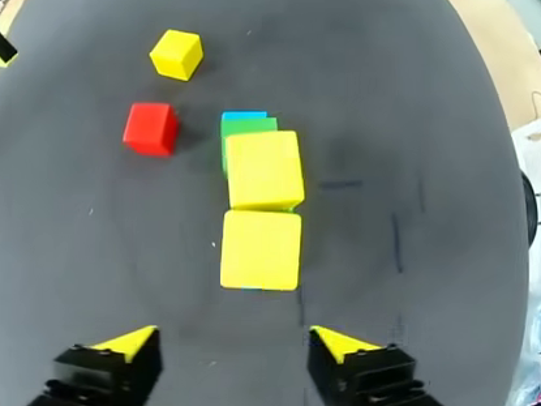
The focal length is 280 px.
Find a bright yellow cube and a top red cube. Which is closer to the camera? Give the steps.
Bright yellow cube: pixel (263, 159), depth ≈ 10.9 cm
Top red cube: pixel (150, 131), depth ≈ 17.3 cm
Compare the depths: 10.9 < 17.3
Closer to the camera: bright yellow cube
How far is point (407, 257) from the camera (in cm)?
19.2
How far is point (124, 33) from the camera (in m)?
0.208
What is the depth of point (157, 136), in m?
0.172
